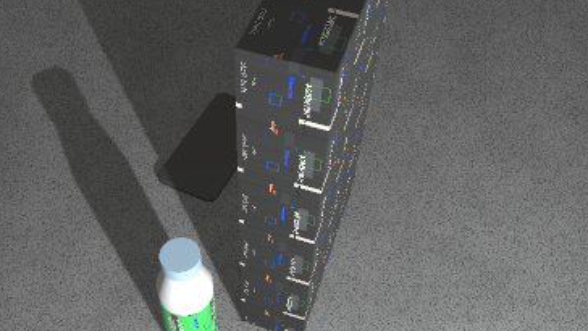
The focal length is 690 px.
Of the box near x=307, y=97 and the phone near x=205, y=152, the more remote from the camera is the phone.
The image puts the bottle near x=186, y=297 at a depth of 510 millimetres.
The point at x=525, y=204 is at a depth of 709 millimetres.
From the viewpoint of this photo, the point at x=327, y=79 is 359 millimetres away.
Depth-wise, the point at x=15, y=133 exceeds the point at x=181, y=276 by 244 millimetres.
